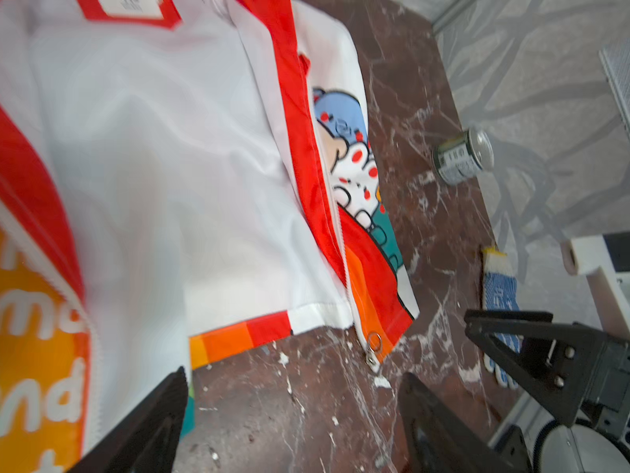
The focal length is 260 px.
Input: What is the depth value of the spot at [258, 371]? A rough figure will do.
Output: About 22 centimetres
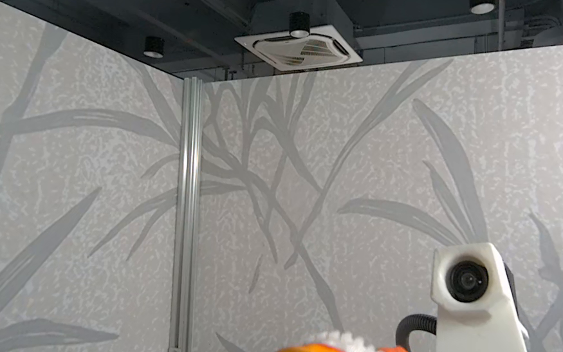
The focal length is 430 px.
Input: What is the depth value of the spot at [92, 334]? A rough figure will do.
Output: About 76 centimetres
